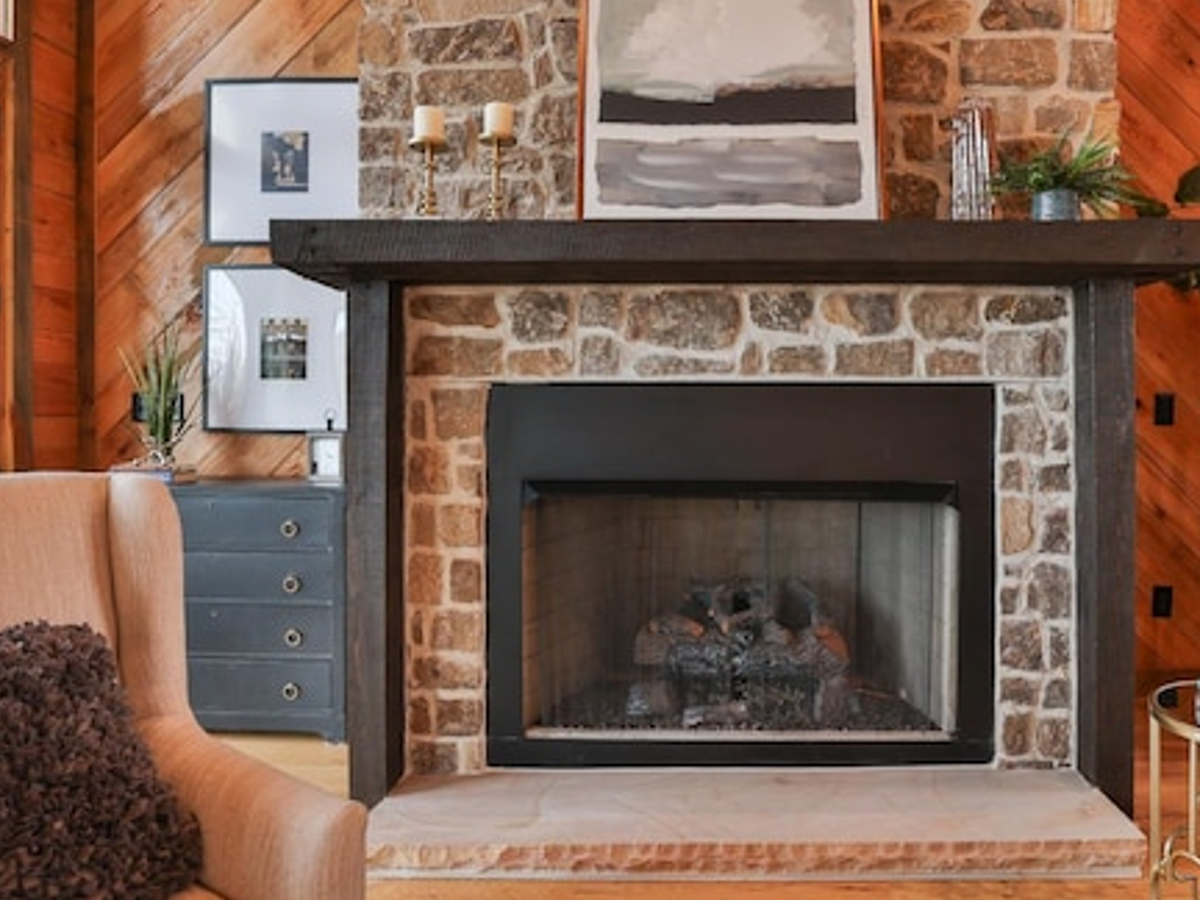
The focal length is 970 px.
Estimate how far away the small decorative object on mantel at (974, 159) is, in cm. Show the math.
Endpoints: (971, 96), (970, 221)
Physical size ≈ 33.0 cm
Size in pixels = √((971 − 970)² + (221 − 96)²) = 125 px
Depth = focal length × physical size ÷ size in pixels = 970 × 33.0 ÷ 125 = 256.1 cm
